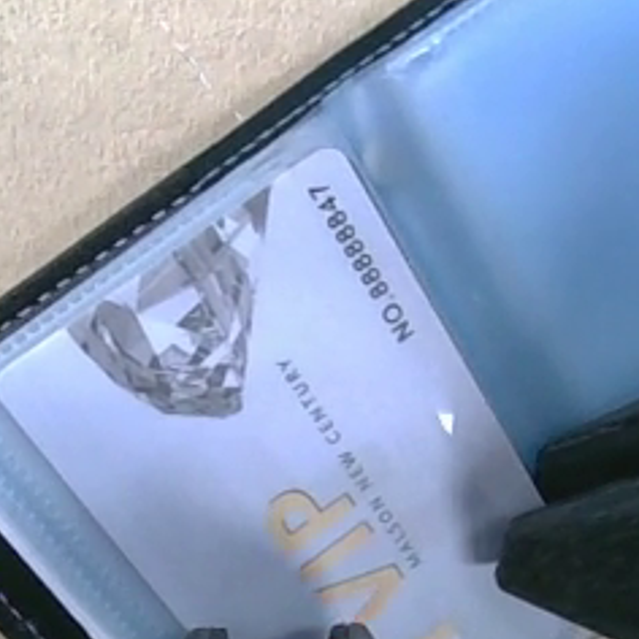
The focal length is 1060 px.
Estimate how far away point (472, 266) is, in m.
0.150
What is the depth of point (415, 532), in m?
0.157
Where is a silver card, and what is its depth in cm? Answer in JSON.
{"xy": [242, 412], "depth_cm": 14.4}
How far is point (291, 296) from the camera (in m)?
0.142
